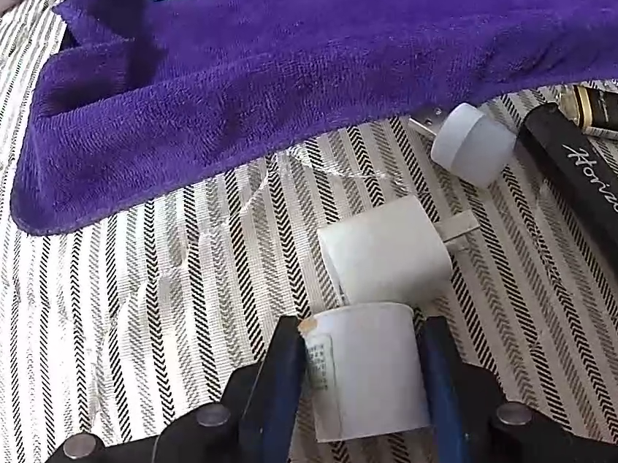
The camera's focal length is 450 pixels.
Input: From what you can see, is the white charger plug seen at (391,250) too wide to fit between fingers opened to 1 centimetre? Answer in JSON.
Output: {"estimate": true}
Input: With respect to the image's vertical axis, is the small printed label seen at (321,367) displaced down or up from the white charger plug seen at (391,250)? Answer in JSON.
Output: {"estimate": "down"}
